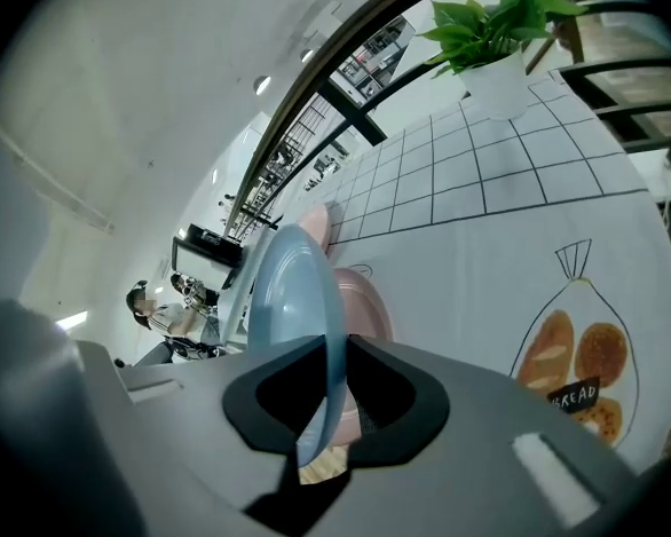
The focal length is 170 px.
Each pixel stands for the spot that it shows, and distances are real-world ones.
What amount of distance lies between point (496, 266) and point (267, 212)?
502.1 centimetres

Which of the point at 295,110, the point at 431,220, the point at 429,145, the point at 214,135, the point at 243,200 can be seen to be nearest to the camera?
the point at 431,220

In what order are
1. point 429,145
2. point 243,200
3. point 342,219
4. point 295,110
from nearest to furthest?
point 429,145
point 342,219
point 295,110
point 243,200

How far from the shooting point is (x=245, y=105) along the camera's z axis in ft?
10.790

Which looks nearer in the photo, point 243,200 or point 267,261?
point 267,261

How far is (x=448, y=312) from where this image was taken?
0.155 m

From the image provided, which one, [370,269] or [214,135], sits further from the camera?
[214,135]

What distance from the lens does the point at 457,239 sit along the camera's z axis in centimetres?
16.8

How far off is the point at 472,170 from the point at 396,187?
130 millimetres

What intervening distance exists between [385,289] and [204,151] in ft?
16.286

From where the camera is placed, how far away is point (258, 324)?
0.789 feet

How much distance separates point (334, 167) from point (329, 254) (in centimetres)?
588.8

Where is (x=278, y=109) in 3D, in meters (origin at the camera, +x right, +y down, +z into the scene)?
(-0.225, -0.596, 0.480)

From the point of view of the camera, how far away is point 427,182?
22.3 cm

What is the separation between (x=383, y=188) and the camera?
0.301 m

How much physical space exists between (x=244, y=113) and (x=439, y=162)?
583.7cm

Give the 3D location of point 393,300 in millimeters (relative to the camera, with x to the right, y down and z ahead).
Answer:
(73, 42, 212)

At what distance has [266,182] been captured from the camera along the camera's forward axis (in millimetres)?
4649

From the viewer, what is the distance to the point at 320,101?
476.8 centimetres

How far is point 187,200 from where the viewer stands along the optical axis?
9.955ft

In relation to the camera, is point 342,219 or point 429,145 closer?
point 429,145

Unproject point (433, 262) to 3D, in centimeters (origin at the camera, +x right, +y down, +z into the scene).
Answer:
(11.5, -0.5, 18.5)

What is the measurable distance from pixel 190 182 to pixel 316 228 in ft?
14.624
